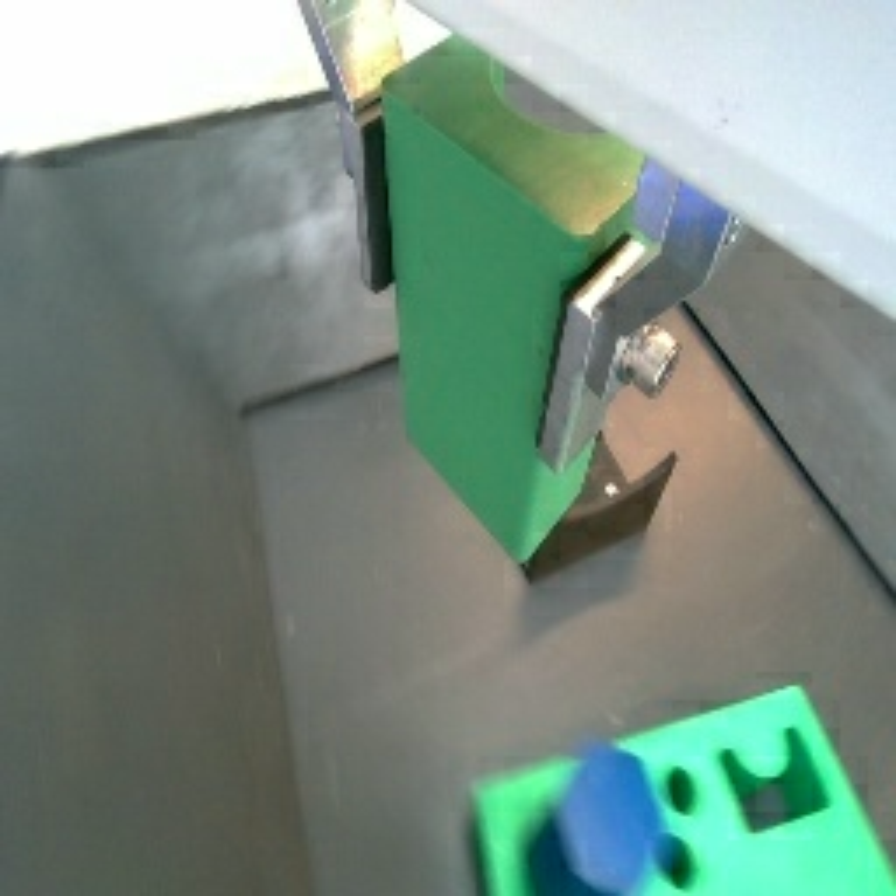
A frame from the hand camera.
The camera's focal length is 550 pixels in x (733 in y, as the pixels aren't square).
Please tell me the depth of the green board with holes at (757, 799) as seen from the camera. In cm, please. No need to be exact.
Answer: Approx. 38cm
